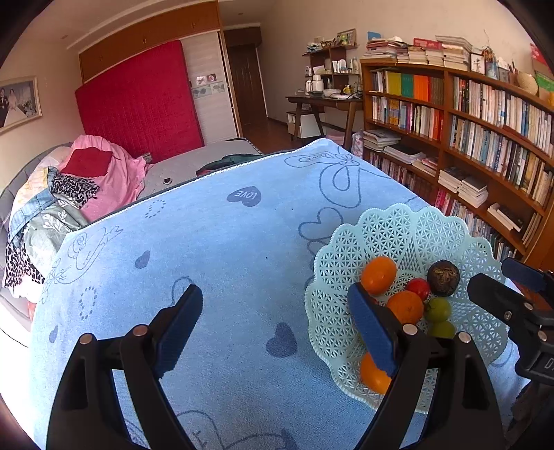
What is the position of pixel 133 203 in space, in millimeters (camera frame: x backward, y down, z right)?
(-470, -67, -374)

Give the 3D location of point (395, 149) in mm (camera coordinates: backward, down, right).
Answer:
(-1419, -635, 958)

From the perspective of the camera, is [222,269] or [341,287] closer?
[341,287]

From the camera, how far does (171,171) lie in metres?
1.645

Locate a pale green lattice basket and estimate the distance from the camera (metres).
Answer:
(408, 225), 0.217 metres

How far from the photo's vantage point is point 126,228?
1.203 feet

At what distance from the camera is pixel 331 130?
2463 mm

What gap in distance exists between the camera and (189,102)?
240.6cm

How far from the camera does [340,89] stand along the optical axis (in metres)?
1.871

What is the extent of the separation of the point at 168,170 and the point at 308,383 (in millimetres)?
1939

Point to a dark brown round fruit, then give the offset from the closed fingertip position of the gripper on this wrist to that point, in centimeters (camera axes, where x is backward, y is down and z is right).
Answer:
(443, 278), offset (-3.8, 1.7, 17.8)

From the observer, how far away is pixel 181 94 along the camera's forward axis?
2.292 meters

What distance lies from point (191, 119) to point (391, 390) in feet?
10.462

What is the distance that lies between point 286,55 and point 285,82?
55.9 centimetres

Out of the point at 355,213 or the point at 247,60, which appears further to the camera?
the point at 247,60

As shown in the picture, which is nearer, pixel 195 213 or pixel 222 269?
pixel 222 269

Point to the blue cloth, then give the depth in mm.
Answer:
(207, 249), 300 mm

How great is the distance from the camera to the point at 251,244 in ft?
0.977

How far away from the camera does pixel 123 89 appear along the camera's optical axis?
6.277 ft

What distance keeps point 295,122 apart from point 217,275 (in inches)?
110.79
